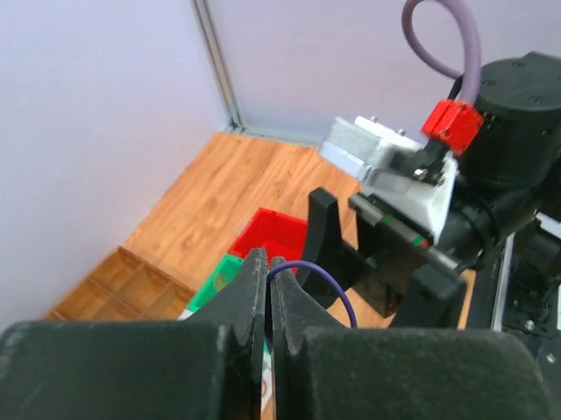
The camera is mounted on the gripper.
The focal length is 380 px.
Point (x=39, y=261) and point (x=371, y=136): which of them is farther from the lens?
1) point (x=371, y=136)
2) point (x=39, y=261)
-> 2
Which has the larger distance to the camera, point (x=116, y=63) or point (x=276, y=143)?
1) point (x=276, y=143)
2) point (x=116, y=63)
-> 1
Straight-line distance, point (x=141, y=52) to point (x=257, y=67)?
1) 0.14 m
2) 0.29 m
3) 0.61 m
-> 2
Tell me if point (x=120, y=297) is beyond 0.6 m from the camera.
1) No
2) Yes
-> 2
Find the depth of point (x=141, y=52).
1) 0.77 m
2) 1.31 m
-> 1
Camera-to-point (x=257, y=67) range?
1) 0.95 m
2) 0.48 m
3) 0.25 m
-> 1
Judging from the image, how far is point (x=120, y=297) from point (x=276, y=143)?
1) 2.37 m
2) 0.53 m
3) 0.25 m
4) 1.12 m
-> 2
